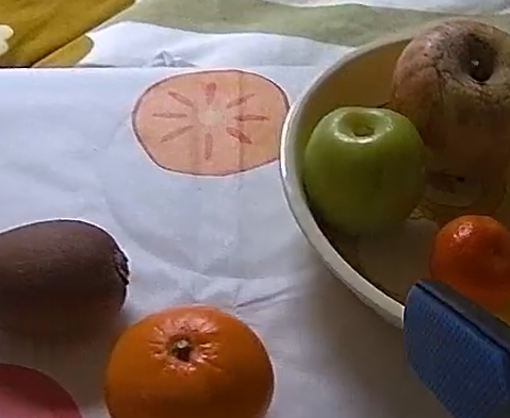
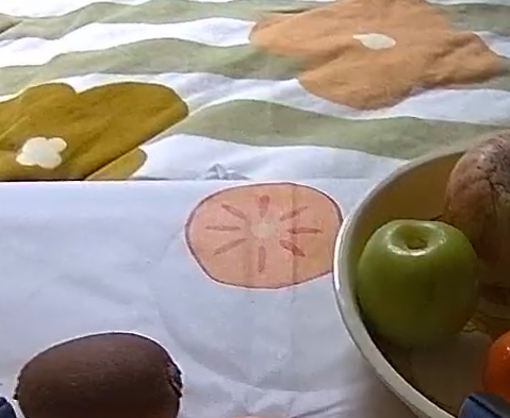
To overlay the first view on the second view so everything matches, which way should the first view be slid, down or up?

down

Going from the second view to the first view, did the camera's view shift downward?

yes

